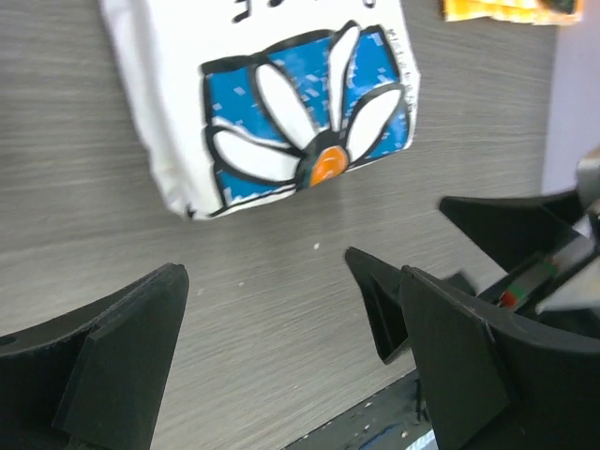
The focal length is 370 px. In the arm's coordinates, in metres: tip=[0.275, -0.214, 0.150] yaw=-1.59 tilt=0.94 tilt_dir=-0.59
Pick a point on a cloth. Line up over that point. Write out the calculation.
Cloth: pixel (465, 13)
Going straight down, the gripper lands at: (177, 232)
Offset right in the image: about 0.324 m
Offset up in the image: about 0.222 m
Image right, in the arm's axes = (cos(yaw), sin(yaw)) = (cos(-1.59), sin(-1.59)) = (-0.019, -1.000)
Image up, in the arm's axes = (-sin(yaw), cos(yaw)) = (1.000, -0.019)
Move = offset right * image right + offset up * image up = 0.324 * (-0.019, -1.000) + 0.222 * (1.000, -0.019) = (0.216, -0.328) m
Goal = tip + move = (0.275, -0.214) + (0.216, -0.328) = (0.491, -0.542) m
Length of the move = sqrt(0.216^2 + (-0.328)^2) = 0.393 m
Lined up to begin with (within 0.02 m)? 0.393 >= 0.02, so no
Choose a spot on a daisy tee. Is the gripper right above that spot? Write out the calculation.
Daisy tee: pixel (261, 98)
Going straight down, the gripper lands at: (177, 232)
Offset right in the image: about 0.048 m
Offset up in the image: about 0.091 m
Image right, in the arm's axes = (cos(yaw), sin(yaw)) = (cos(-1.59), sin(-1.59)) = (-0.019, -1.000)
Image up, in the arm's axes = (-sin(yaw), cos(yaw)) = (1.000, -0.019)
Move = offset right * image right + offset up * image up = 0.048 * (-0.019, -1.000) + 0.091 * (1.000, -0.019) = (0.090, -0.050) m
Goal = tip + move = (0.275, -0.214) + (0.090, -0.050) = (0.365, -0.264) m
Length of the move = sqrt(0.090^2 + (-0.050)^2) = 0.103 m
Lined up (within 0.02 m)? 0.103 >= 0.02, so no
